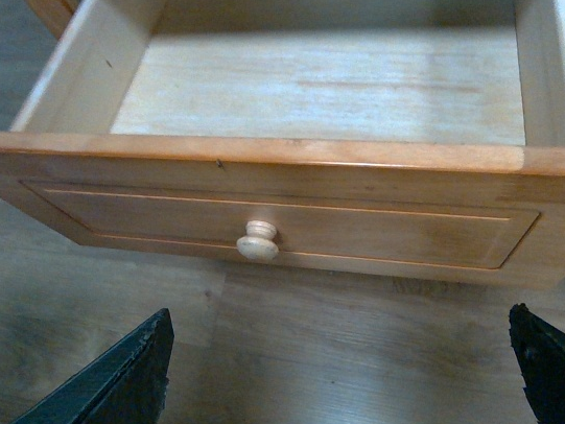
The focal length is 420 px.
<question>Work out whether point column 18, row 263 or point column 79, row 228 is the more distant one. Answer in a sentence.</question>
<answer>My answer is point column 18, row 263.</answer>
<question>Work out whether point column 469, row 362 or point column 124, row 379 is the more distant one. Answer in a sentence.</question>
<answer>My answer is point column 469, row 362.</answer>
<question>Work out whether point column 107, row 128 or point column 467, row 134 is the more distant one. Answer in a sentence.</question>
<answer>My answer is point column 107, row 128.</answer>
<question>What's the camera depth reading for point column 78, row 400? Answer in a sentence.</question>
<answer>That's 68 mm.</answer>
